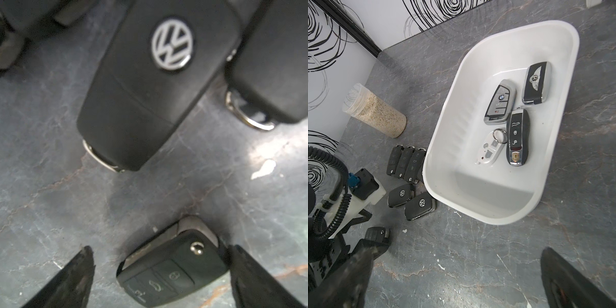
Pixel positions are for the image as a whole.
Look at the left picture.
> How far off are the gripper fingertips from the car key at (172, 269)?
Roughly 11 mm.
